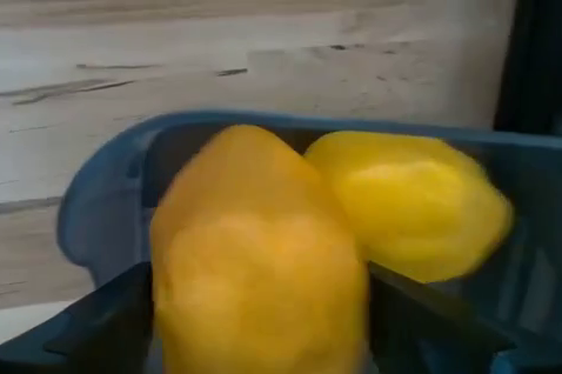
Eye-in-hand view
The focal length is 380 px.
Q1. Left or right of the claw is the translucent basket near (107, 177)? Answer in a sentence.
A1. The answer is left.

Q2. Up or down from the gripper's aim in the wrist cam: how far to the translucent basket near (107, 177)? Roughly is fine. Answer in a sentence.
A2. The translucent basket near (107, 177) is 2 centimeters up.

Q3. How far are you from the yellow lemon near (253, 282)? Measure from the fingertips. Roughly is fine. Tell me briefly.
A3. Something like 2 centimeters.

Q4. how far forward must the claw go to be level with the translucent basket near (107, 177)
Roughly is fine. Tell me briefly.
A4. 4 centimeters more.

